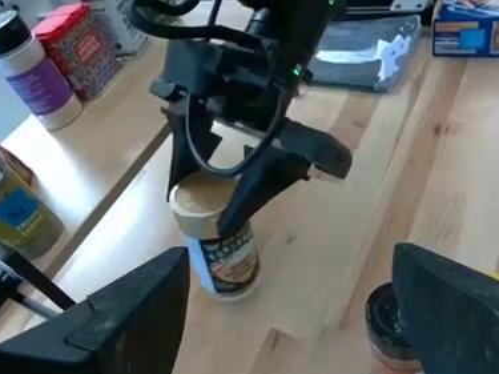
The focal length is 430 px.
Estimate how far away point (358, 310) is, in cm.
38.2
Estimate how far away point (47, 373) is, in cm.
5.0
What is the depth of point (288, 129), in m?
0.287
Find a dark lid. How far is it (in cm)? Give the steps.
Position in the image: (386, 333)
Opposite edges: (374, 292), (396, 358)
Apparent size = √((396 − 374)² + (358 − 292)²) = 70 px
Physical size ≈ 4.2 cm
Distance from the camera = focal length × physical size ÷ apparent size = 430 × 4.2 ÷ 70 = 25.8 cm
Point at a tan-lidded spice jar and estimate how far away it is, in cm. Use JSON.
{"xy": [224, 257], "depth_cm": 35.4}
